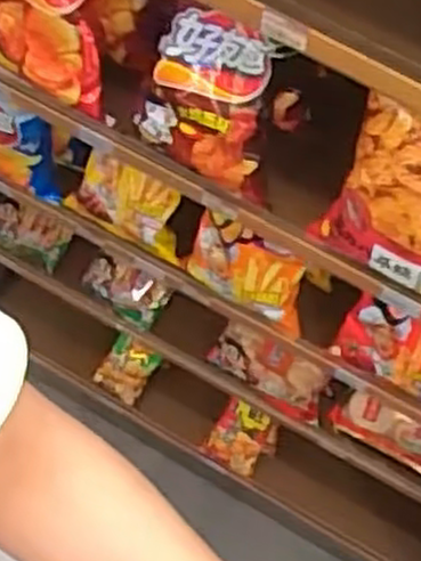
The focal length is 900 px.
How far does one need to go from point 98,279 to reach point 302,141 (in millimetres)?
445

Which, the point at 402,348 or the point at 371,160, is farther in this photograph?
the point at 402,348

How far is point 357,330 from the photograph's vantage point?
1004mm

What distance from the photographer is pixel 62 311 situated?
1538mm

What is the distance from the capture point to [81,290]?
137.8cm

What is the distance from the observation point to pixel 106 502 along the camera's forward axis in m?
0.478

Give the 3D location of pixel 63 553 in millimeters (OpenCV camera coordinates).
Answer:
(-81, 150, 489)

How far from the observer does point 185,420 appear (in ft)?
5.029

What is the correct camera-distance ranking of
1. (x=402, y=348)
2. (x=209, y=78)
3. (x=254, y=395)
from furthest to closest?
(x=254, y=395) > (x=402, y=348) > (x=209, y=78)

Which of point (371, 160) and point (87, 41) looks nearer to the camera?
point (371, 160)

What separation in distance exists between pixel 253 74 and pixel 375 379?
0.393m

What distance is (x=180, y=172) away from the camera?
91.4 centimetres

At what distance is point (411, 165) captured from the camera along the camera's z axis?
0.736 metres

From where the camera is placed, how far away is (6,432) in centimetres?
47.2

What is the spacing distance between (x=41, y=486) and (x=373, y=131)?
1.397ft

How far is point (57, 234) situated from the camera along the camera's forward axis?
139.5 centimetres

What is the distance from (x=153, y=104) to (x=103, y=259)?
0.510 metres

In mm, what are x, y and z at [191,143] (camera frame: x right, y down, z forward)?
(-18, -130, 875)

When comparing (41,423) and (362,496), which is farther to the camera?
(362,496)

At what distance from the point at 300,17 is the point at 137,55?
0.304 metres

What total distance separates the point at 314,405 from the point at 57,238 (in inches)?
18.42

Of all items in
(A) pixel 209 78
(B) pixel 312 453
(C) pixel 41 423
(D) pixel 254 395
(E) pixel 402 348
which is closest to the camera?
(C) pixel 41 423

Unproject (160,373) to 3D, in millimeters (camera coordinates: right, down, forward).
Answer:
(-85, 159, 1527)
